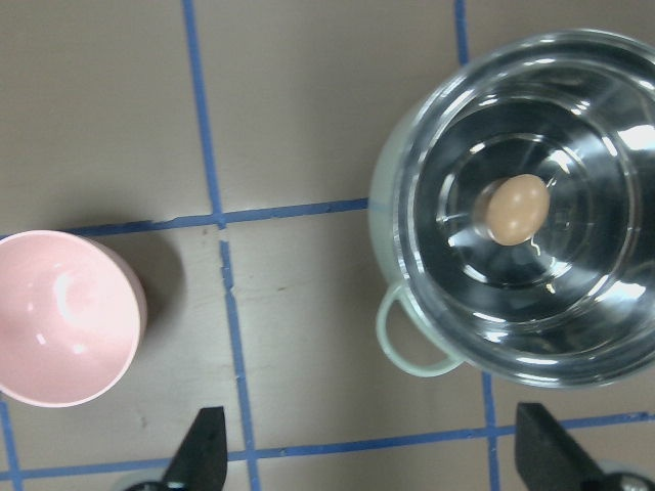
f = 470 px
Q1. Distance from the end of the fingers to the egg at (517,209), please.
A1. 27.1 cm

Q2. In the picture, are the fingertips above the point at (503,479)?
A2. yes

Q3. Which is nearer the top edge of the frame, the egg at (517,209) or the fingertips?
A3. the egg at (517,209)

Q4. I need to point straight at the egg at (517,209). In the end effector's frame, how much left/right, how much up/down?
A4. 13.7 cm to the right; 6.4 cm up

